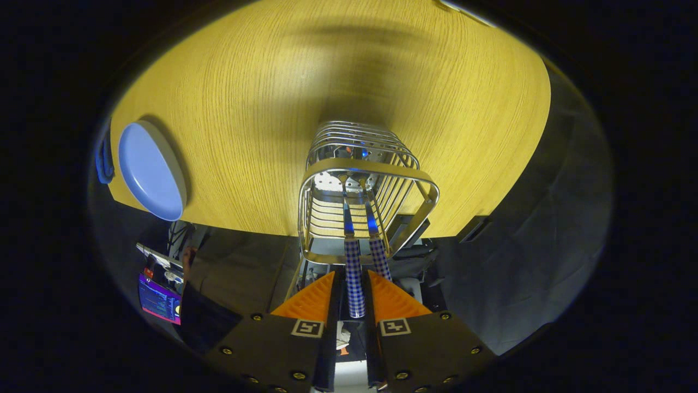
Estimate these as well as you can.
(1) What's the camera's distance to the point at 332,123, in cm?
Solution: 15.2 cm
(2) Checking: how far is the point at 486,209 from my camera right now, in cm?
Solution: 27.8 cm
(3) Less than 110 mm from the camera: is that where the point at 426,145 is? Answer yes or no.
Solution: no
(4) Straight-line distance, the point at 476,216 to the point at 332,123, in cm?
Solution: 31.1 cm
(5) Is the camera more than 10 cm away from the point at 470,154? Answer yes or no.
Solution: yes
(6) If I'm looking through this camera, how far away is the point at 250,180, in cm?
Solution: 20.0 cm
